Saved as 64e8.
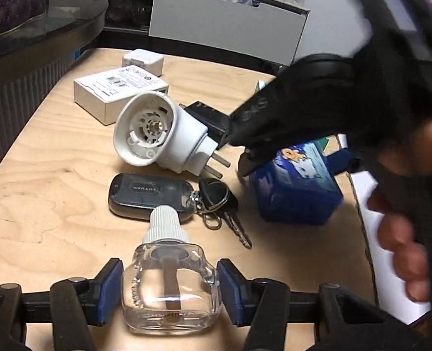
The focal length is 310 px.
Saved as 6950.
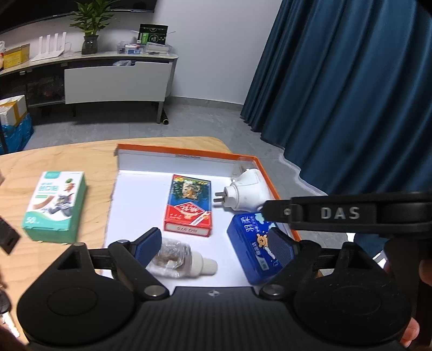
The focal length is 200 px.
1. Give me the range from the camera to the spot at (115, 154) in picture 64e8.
About 23.7 centimetres.
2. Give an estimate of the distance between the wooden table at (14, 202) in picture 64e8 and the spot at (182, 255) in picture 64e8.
About 12.7 centimetres.
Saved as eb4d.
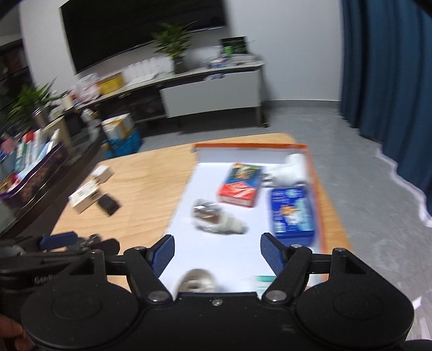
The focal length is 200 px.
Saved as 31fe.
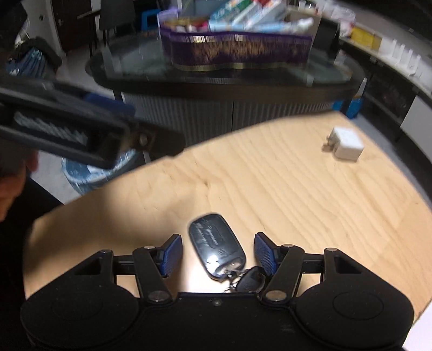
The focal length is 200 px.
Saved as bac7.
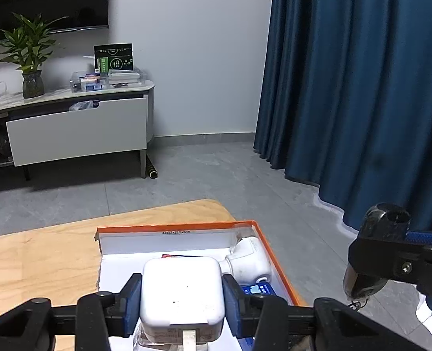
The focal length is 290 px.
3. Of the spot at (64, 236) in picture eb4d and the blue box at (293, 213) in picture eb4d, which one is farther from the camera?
The more distant is the blue box at (293, 213) in picture eb4d.
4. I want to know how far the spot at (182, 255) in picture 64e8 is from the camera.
The depth is 13.6 centimetres.
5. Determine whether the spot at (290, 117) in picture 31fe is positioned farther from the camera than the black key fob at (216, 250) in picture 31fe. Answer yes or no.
Yes.
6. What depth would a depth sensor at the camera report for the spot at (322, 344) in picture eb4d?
Roughly 3.4 centimetres.
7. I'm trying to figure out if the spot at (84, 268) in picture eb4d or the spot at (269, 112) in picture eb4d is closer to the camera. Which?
It's the spot at (84, 268) in picture eb4d.
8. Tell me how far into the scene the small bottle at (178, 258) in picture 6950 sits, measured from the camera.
18.0 centimetres from the camera.
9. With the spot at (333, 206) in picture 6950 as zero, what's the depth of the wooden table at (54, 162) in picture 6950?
By about 18.4 centimetres.
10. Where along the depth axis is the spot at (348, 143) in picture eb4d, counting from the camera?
That's 108.5 centimetres.
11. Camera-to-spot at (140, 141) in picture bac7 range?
125.0 centimetres from the camera.
